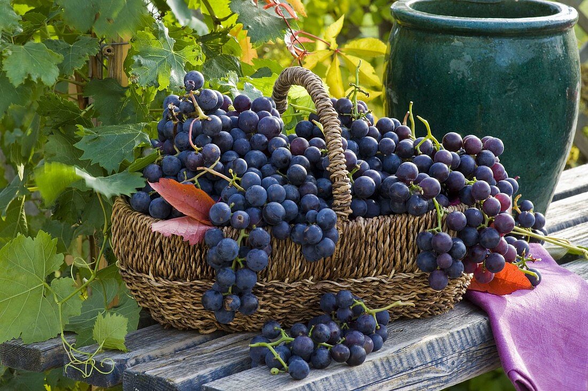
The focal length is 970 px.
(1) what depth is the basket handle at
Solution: ~103.1 cm.
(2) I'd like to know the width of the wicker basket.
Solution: ~35.3 cm.
